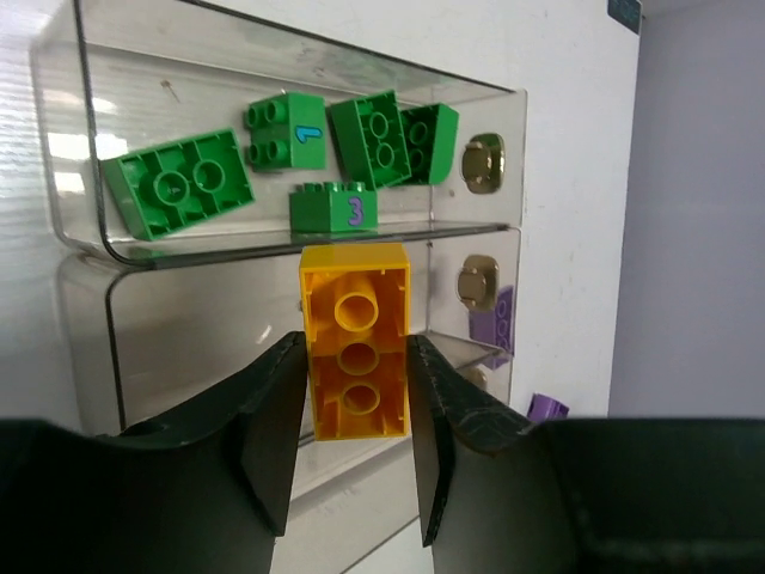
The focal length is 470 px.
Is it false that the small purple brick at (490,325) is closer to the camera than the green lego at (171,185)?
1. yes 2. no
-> 1
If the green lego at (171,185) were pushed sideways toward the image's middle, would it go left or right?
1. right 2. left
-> 1
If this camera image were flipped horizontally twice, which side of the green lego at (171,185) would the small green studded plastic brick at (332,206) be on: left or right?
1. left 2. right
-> 2
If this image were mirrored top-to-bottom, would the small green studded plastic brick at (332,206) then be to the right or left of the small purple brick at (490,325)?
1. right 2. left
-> 2
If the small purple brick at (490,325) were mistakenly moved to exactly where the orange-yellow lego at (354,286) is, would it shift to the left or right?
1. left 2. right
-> 1
